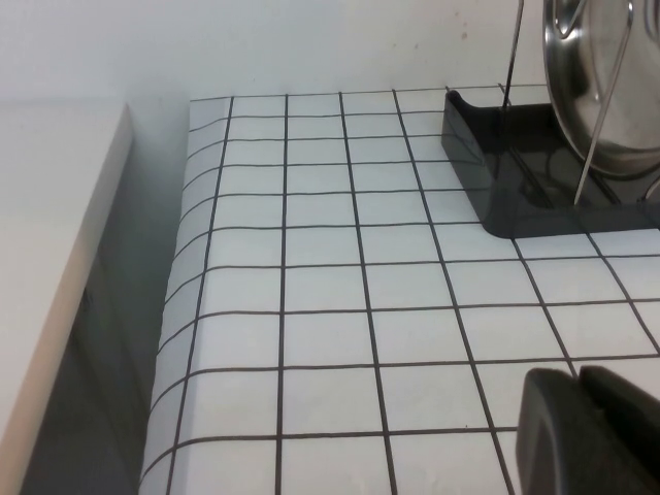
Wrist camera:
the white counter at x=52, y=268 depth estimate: 41.8 cm
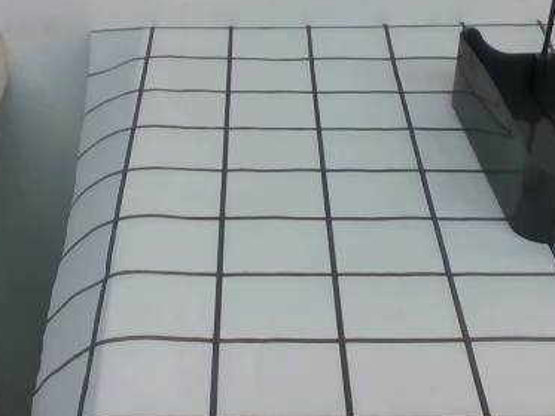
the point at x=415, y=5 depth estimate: 62.5 cm
